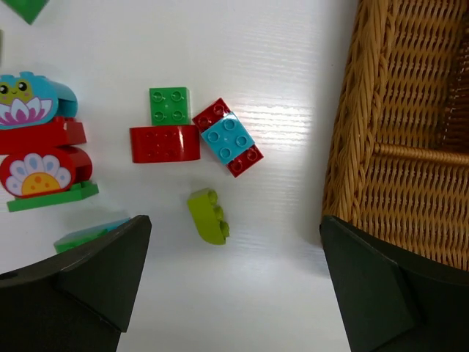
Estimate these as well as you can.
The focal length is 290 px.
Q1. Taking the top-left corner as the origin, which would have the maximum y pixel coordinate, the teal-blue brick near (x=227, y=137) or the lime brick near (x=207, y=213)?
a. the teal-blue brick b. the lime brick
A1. b

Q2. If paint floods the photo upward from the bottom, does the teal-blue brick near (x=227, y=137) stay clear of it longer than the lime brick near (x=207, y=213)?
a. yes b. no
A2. a

